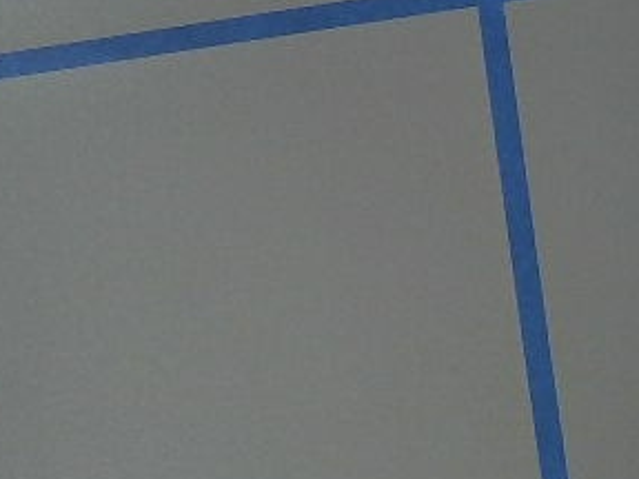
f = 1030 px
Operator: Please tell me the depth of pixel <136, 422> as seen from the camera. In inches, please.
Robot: 15.9 inches
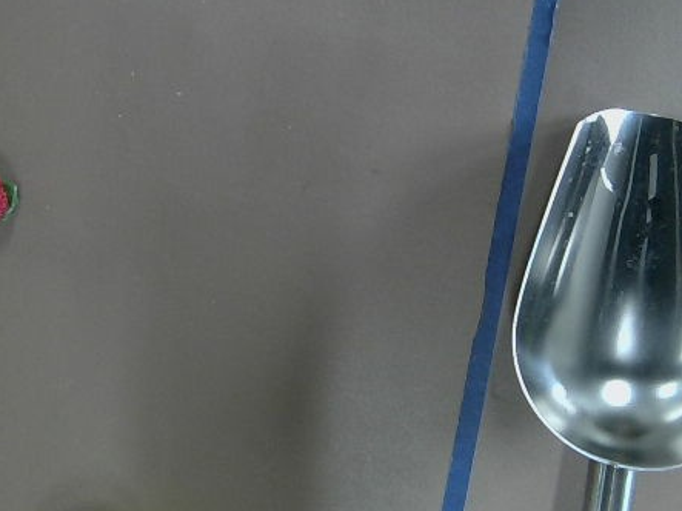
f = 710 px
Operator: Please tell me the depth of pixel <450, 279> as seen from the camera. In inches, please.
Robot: 12.9 inches
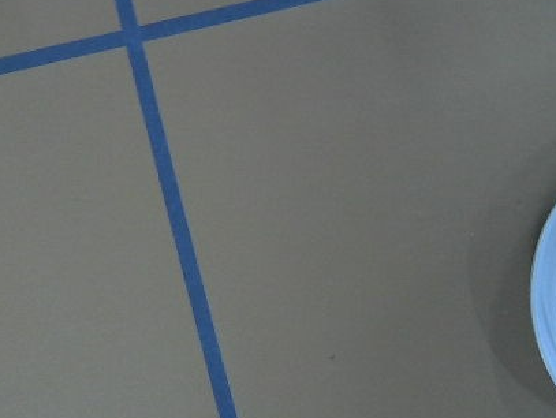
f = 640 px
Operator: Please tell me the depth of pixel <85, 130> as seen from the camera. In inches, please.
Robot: 14.7 inches
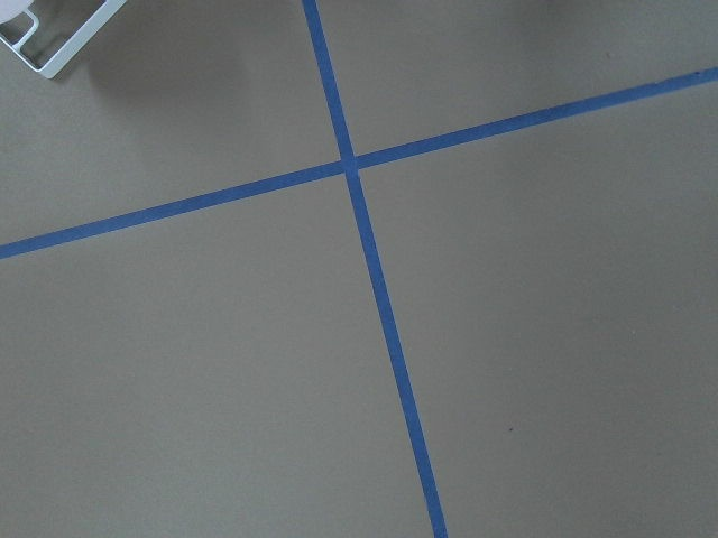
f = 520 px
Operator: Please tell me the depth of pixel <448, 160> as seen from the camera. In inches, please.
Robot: 15.2 inches
